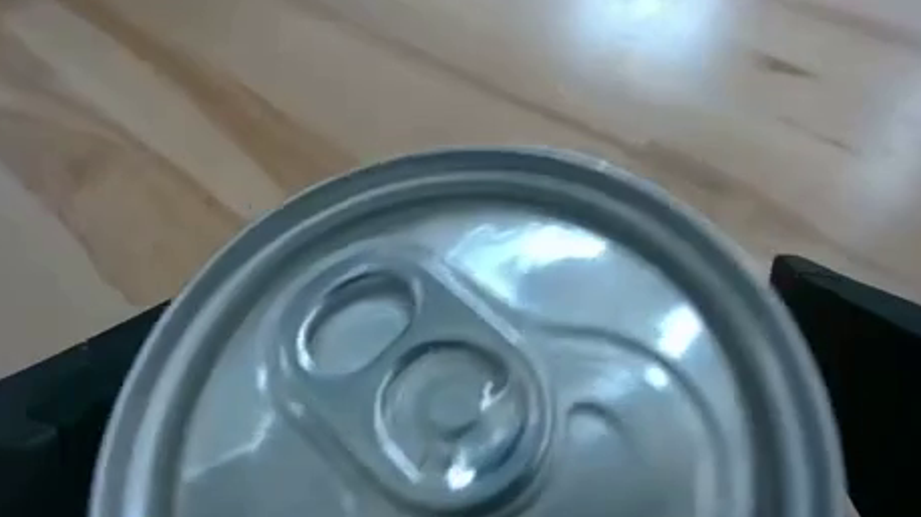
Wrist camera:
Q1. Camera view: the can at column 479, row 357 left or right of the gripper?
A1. left

